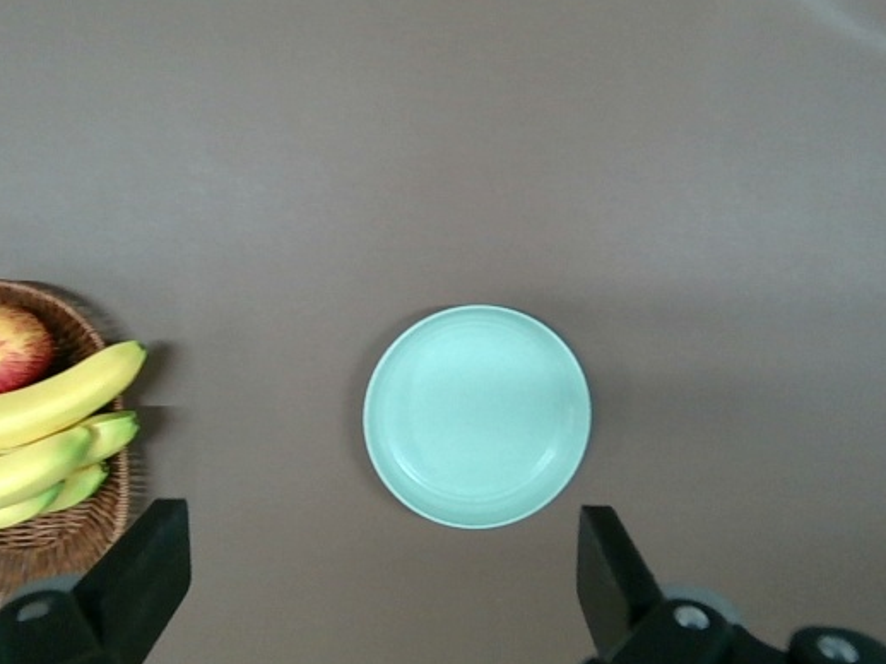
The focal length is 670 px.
sensor-to-round mint-green plate at <479, 404> distance (inches):
23.5
the round mint-green plate at <479, 404> width, estimated (inches):
7.8
